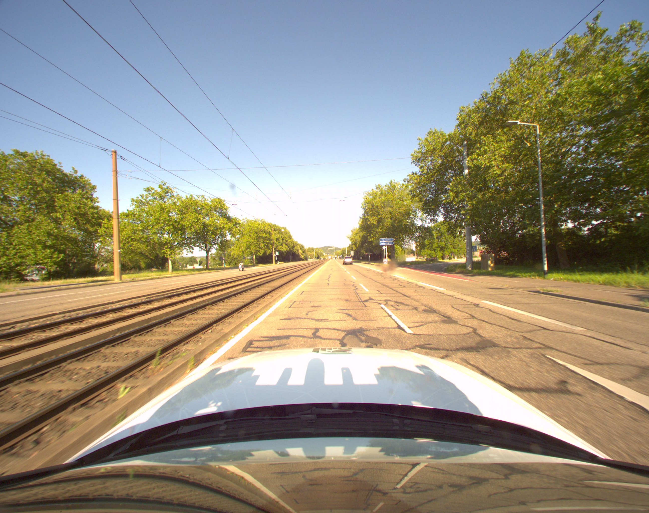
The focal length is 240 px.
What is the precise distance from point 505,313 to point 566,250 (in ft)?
71.9

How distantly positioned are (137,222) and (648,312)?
4129 centimetres

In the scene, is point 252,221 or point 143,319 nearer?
point 143,319

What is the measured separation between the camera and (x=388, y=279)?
1626 centimetres

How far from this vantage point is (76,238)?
3106 centimetres

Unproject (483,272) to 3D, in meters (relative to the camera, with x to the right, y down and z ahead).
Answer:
(11.86, 1.30, 18.63)

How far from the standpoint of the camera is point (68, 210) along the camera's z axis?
28.6 m

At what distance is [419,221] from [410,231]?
266 cm

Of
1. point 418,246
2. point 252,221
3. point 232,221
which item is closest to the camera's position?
point 232,221

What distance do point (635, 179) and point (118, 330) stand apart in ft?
68.0

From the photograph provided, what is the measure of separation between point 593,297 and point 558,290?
4.80 ft

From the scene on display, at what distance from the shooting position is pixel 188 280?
20.7m

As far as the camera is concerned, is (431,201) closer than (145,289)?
No

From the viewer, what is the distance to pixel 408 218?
2101 inches

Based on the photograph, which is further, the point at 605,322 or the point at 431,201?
the point at 431,201

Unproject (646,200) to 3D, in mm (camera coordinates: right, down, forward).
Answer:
(13789, -2347, 10552)

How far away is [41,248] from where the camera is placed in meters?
27.0

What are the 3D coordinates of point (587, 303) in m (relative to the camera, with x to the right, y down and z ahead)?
(7.86, 1.47, 7.39)

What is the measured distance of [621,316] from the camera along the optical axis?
5879mm

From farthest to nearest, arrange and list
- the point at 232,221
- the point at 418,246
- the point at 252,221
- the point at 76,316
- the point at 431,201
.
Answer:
the point at 252,221 > the point at 418,246 > the point at 232,221 > the point at 431,201 > the point at 76,316

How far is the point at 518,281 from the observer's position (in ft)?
42.7

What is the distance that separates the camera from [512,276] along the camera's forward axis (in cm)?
1522

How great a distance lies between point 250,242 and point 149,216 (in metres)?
36.3
